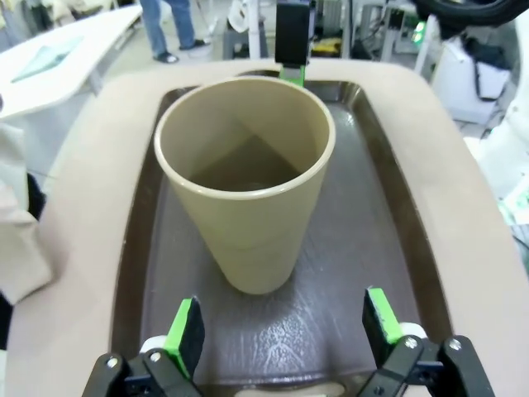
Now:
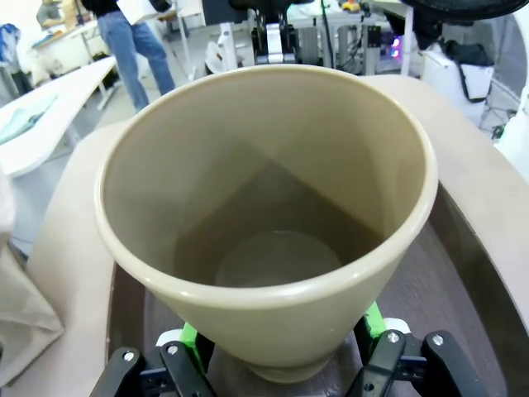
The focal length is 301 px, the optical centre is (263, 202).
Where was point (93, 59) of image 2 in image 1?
[118, 2]
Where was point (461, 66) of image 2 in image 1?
[477, 64]
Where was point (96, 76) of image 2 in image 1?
[122, 23]
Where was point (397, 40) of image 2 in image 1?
[421, 24]
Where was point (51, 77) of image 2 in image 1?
[73, 13]
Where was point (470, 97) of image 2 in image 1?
[481, 95]
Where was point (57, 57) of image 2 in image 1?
out of view
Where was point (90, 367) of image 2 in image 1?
[102, 269]
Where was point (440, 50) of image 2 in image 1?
[460, 45]
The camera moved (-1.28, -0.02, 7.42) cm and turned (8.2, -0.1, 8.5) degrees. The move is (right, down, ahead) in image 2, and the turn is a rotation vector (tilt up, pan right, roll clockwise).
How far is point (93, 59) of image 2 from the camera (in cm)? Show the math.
Same point in image 1: (118, 2)
Lens distortion: too large to triangulate
Estimated depth ≈ 278.1 cm
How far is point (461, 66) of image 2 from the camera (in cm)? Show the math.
Same point in image 1: (477, 64)
Lens distortion: too large to triangulate
Estimated depth ≈ 141.3 cm
